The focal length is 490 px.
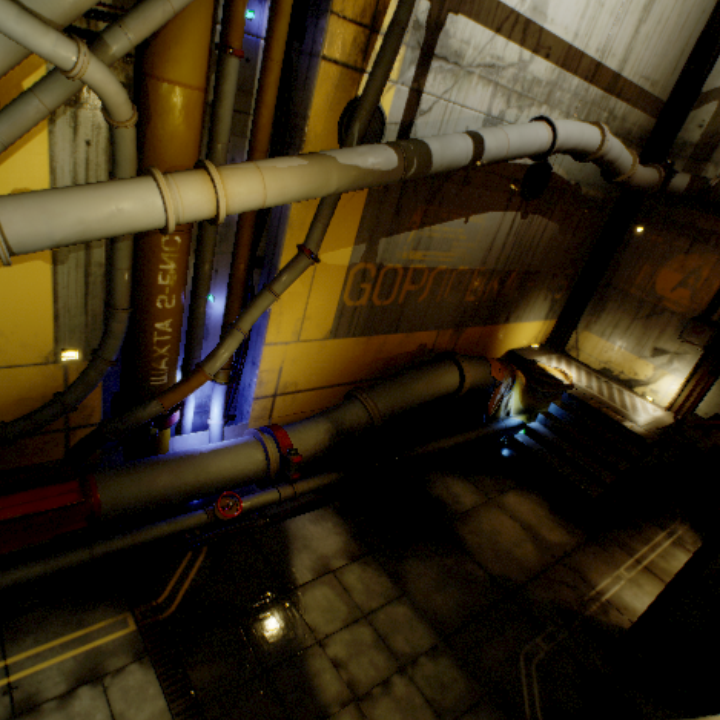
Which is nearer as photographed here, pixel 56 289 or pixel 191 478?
pixel 56 289

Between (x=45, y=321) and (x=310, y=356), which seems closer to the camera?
(x=45, y=321)

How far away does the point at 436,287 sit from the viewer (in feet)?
32.6

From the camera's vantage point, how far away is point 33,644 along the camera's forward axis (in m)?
4.87

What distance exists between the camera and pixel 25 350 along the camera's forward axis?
5644 mm

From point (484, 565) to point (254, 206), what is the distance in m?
6.24

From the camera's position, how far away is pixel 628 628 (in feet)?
22.8

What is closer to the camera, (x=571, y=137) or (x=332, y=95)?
(x=332, y=95)

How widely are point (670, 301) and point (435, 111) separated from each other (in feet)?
26.4

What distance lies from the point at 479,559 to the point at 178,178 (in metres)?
6.83

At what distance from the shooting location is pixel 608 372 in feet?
43.8

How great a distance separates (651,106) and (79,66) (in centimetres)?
1192

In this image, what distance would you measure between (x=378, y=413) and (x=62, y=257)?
5.26 meters

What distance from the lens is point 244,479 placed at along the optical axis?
727cm

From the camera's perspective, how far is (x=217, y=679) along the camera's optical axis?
509 centimetres

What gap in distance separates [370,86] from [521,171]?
14.7ft

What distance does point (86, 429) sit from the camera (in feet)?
21.8

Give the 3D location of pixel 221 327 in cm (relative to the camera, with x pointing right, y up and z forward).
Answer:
(-213, 48, 744)

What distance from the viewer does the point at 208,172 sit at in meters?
4.89

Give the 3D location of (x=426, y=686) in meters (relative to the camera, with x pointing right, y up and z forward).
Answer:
(0.76, -3.85, 5.69)

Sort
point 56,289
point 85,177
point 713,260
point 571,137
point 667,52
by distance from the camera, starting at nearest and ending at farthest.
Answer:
point 85,177, point 56,289, point 571,137, point 667,52, point 713,260

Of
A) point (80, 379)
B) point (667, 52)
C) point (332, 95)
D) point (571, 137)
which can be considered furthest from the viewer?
point (667, 52)

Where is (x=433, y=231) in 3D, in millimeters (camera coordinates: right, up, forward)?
(1307, 2317, 9045)
